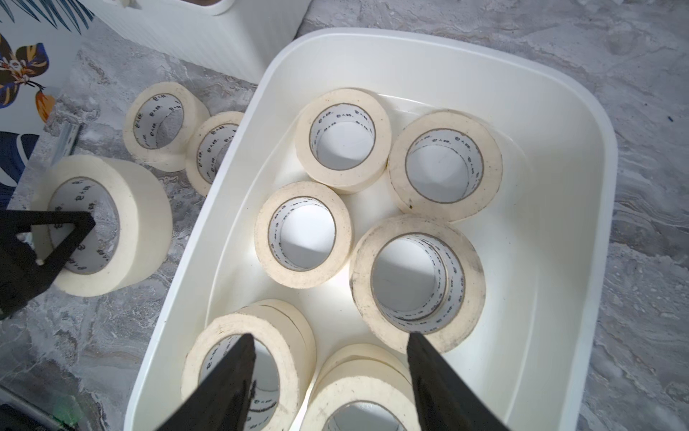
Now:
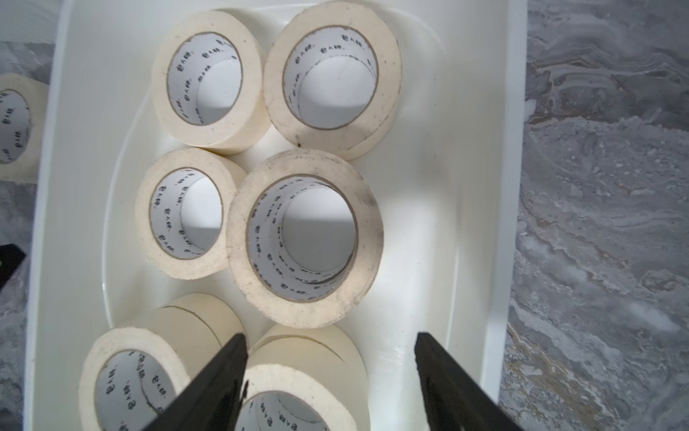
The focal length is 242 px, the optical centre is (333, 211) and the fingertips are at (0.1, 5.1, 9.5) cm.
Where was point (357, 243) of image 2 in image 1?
[462, 297]
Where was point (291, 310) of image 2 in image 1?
[400, 337]
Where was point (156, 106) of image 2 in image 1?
[295, 144]
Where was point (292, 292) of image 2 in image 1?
[395, 322]
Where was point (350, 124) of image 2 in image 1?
[455, 203]
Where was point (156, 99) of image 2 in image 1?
[297, 139]
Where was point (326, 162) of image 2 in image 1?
[447, 230]
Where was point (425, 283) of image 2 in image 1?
[487, 344]
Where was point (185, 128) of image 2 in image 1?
[317, 167]
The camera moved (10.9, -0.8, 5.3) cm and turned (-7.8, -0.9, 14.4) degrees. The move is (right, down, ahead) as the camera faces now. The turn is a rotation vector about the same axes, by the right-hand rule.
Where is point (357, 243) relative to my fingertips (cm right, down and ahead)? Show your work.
Same point in image 1: (462, 297)
Lens distortion: small
Corrected for the turn = (462, 297) rotated by (7.8, 0.9, -14.4) degrees = (476, 228)
Shift in x = 476 - 357 = 119 px
Pixels from centre = 476 - 333 = 143 px
Depth = (focal length × move right - pixels from centre × move ahead) / shift = (242 × 10.9 - 143 × 5.3) / 119 = (2637.8 - 757.9) / 119 = 1879.9 / 119 = 15.8 cm
Right of the camera = (x - centre x) × depth / focal length = (357 - 333) × 15.8 / 242 = 1.6 cm
Down from the camera = (y - centre y) × depth / focal length = (243 - 211) × 15.8 / 242 = 2.1 cm
From the fingertips = (right, down, depth) - fingertips = (1.6, 2.1, 15.8) - (0.1, 5.1, 9.5) = (1.5, -3.0, 6.3) cm
Between the fingers? no
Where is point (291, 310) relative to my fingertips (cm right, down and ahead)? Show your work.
Same point in image 1: (400, 337)
Lens distortion: small
Corrected for the turn = (400, 337) rotated by (7.8, 0.9, -14.4) degrees = (424, 279)
Shift in x = 424 - 291 = 133 px
Pixels from centre = 424 - 333 = 91 px
Depth = (focal length × move right - pixels from centre × move ahead) / shift = (242 × 10.9 - 91 × 5.3) / 133 = (2637.8 - 482.3) / 133 = 2155.5 / 133 = 16.2 cm
Right of the camera ≈ -2.8 cm
Down from the camera ≈ 6.2 cm
From the fingertips = (right, down, depth) - fingertips = (-2.8, 6.2, 16.2) - (0.1, 5.1, 9.5) = (-2.9, 1.1, 6.7) cm
Between the fingers? no
